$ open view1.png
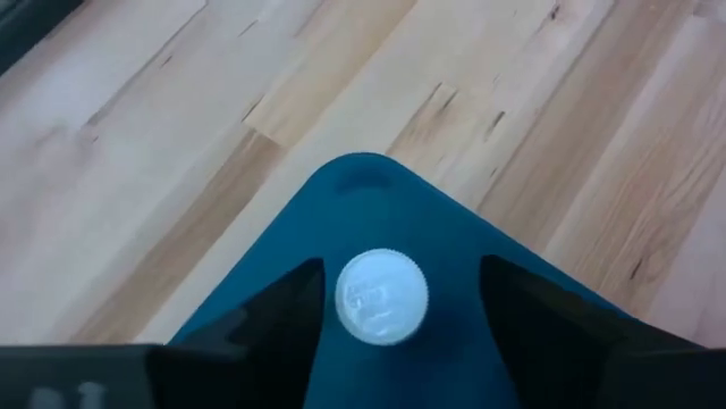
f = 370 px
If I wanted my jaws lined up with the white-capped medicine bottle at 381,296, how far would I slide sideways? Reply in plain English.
Looks like 0.2 inches left.
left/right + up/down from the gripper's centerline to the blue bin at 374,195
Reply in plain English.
You'd go 0.3 inches left and 0.7 inches up.
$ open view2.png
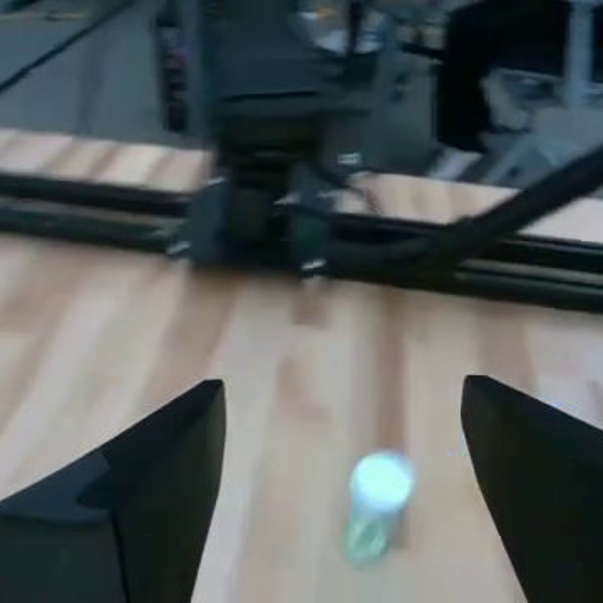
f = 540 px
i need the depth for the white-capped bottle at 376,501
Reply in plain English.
Roughly 9.4 inches.
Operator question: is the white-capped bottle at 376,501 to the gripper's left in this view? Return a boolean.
False
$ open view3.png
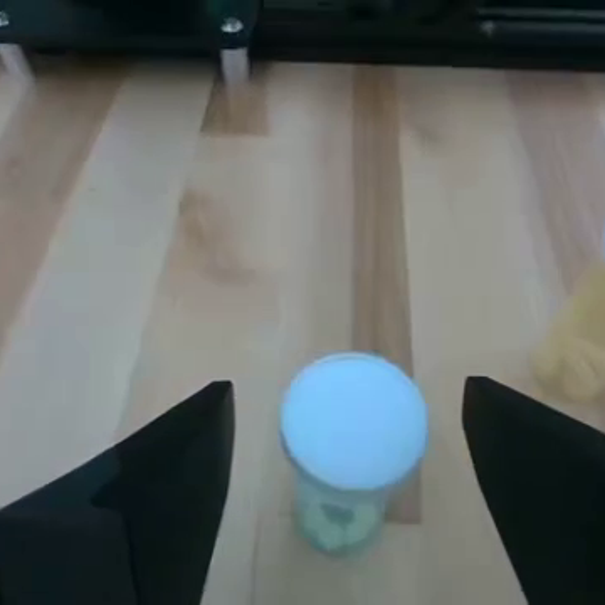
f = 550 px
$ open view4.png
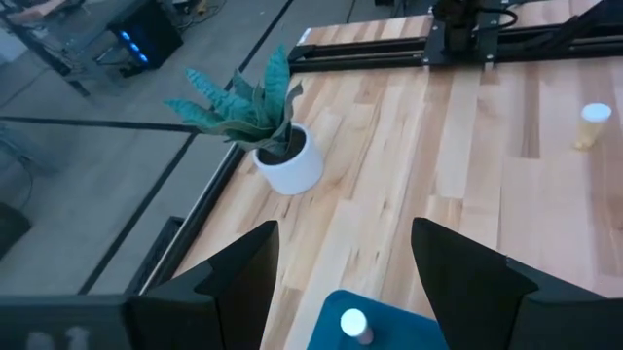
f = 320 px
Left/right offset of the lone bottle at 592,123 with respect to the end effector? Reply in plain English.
For the lone bottle at 592,123: 13.3 inches right.
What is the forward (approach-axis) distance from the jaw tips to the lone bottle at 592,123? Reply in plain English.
Roughly 11.6 inches.
